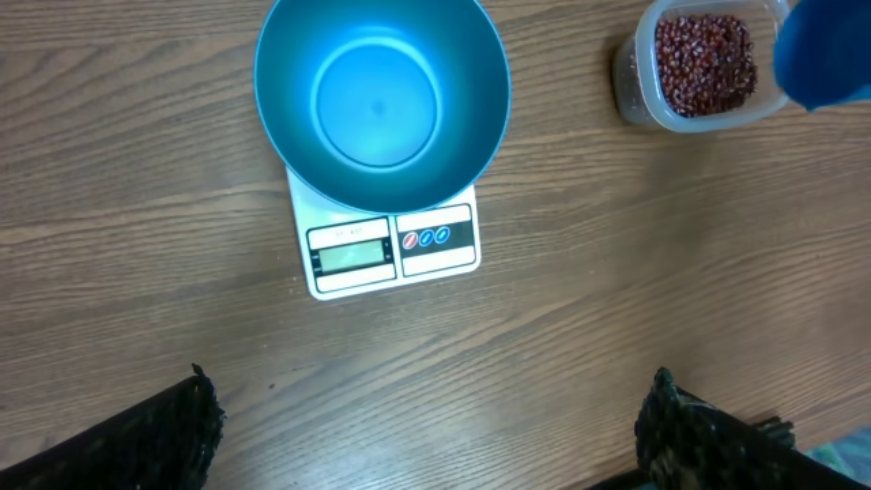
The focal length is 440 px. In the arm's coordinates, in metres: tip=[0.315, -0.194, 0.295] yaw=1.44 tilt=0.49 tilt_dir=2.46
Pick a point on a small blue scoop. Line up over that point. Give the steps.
Small blue scoop: pixel (824, 41)
Going straight down, the gripper lands at: (344, 270)
Error right in the picture: about 0.322 m
Error up in the picture: about 0.170 m
Picture right, in the arm's axes = (cos(yaw), sin(yaw)) = (cos(1.44), sin(1.44)) = (0.130, 0.991)
Picture up, in the arm's axes = (-sin(yaw), cos(yaw)) = (-0.991, 0.130)
Move = error right * picture right + error up * picture up = 0.322 * (0.130, 0.991) + 0.170 * (-0.991, 0.130) = (-0.127, 0.341) m
Goal = tip + move = (0.315, -0.194) + (-0.127, 0.341) = (0.188, 0.147) m
Distance to move = sqrt((-0.127)^2 + 0.341^2) = 0.364 m
Lined up to begin with (within 0.02 m)? 0.364 >= 0.02, so no
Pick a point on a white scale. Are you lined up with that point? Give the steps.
White scale: pixel (370, 252)
Going straight down, the gripper lands at: (344, 270)
Error right in the picture: about 0.021 m
Error up in the picture: about 0.015 m
Picture right, in the arm's axes = (cos(yaw), sin(yaw)) = (cos(1.44), sin(1.44)) = (0.130, 0.991)
Picture up, in the arm's axes = (-sin(yaw), cos(yaw)) = (-0.991, 0.130)
Move = error right * picture right + error up * picture up = 0.021 * (0.130, 0.991) + 0.015 * (-0.991, 0.130) = (-0.012, 0.023) m
Goal = tip + move = (0.315, -0.194) + (-0.012, 0.023) = (0.303, -0.171) m
Distance to move = sqrt((-0.012)^2 + 0.023^2) = 0.026 m
Lined up (within 0.02 m)? 0.026 >= 0.02, so no
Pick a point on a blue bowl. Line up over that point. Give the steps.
Blue bowl: pixel (383, 74)
Going straight down, the gripper lands at: (344, 270)
Error right in the picture: about 0.028 m
Error up in the picture: about 0.156 m
Picture right, in the arm's axes = (cos(yaw), sin(yaw)) = (cos(1.44), sin(1.44)) = (0.130, 0.991)
Picture up, in the arm's axes = (-sin(yaw), cos(yaw)) = (-0.991, 0.130)
Move = error right * picture right + error up * picture up = 0.028 * (0.130, 0.991) + 0.156 * (-0.991, 0.130) = (-0.151, 0.048) m
Goal = tip + move = (0.315, -0.194) + (-0.151, 0.048) = (0.164, -0.146) m
Distance to move = sqrt((-0.151)^2 + 0.048^2) = 0.158 m
Lined up to begin with (within 0.02 m)? 0.158 >= 0.02, so no
